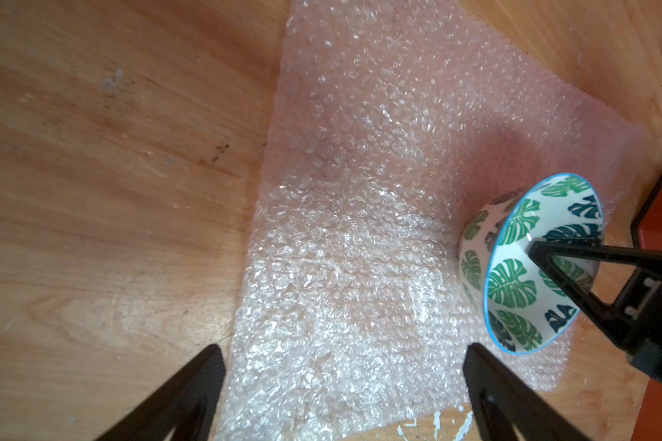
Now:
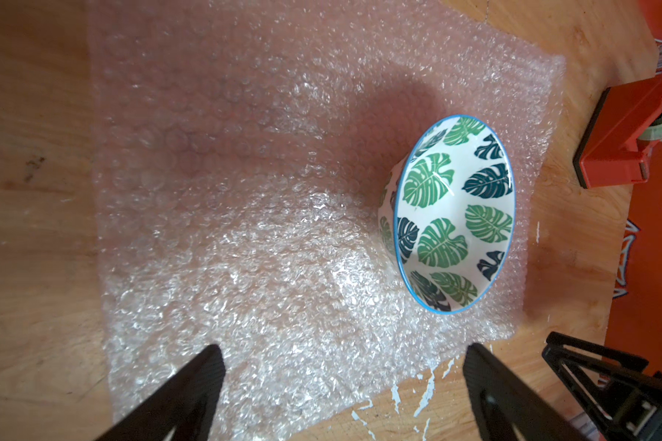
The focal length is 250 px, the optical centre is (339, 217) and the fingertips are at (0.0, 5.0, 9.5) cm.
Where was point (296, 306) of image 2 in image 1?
[377, 312]
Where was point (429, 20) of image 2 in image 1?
[527, 77]
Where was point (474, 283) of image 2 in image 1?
[540, 331]
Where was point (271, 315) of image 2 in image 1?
[358, 316]
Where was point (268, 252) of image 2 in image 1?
[365, 258]
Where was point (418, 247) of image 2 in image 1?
[488, 282]
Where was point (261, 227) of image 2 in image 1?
[365, 234]
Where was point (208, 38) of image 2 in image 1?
[361, 70]
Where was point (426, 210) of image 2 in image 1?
[501, 248]
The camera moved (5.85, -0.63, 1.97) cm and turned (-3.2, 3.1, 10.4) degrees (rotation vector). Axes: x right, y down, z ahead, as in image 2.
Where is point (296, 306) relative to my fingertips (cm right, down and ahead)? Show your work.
Match in image 1: (377, 312)
Lens distortion: small
With the camera's turn undone = (377, 312) rotated by (3.2, -3.1, -10.4) degrees = (378, 289)
Disparity in x = 378 - 296 = 82 px
Pixels from centre = 378 - 339 = 39 px
Depth = (focal length * move right - pixels from centre * move ahead) / disparity = (250 * 5.85 - 39 * 1.97) / 82 = (1462.5 - 76.83) / 82 = 1385.67 / 82 = 16.9 cm
Right of the camera ~ -2.9 cm
Down from the camera ~ 5.6 cm
From the fingertips = (right, down, depth) - fingertips = (-2.9, 5.6, 16.9) - (0.0, 5.0, 9.5) = (-2.9, 0.6, 7.4) cm
Would the fingertips close on that exact spot? no
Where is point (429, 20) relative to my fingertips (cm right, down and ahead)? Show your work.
Match in image 1: (527, 77)
Lens distortion: small
With the camera's turn undone = (527, 77) rotated by (3.2, -3.1, -10.4) degrees = (484, 33)
Disparity in x = 484 - 429 = 55 px
Pixels from centre = 484 - 339 = 145 px
Depth = (focal length * move right - pixels from centre * move ahead) / disparity = (250 * 5.85 - 145 * 1.97) / 55 = (1462.5 - 285.65) / 55 = 1176.85 / 55 = 21.4 cm
Right of the camera ~ 7.7 cm
Down from the camera ~ -15.9 cm
From the fingertips = (right, down, depth) - fingertips = (7.7, -15.9, 21.4) - (0.0, 5.0, 9.5) = (7.7, -20.9, 11.9) cm
Would the fingertips close on that exact spot? no
